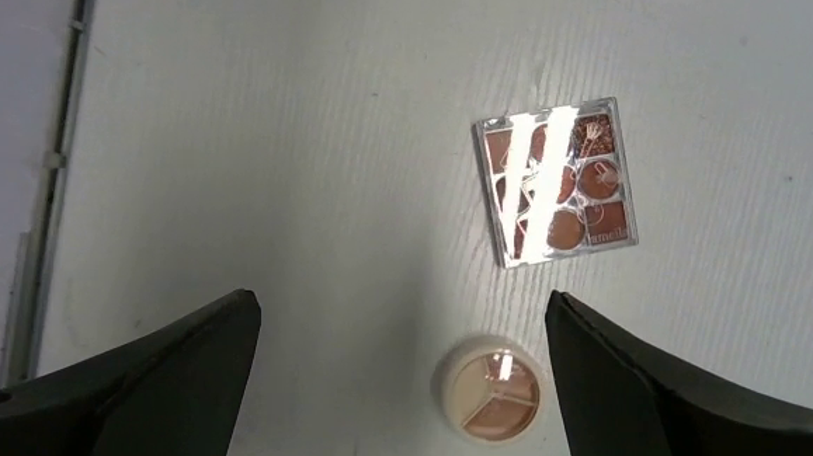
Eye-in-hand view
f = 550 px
In a 180-degree rotated copy of this photo, is the gripper to the right of the square palette at (553,162)? -> yes
Suppose the picture is drawn on a screen starting at its top row. Which shows up first, the round beige compact at (494,382) or the square palette at (553,162)? -> the square palette
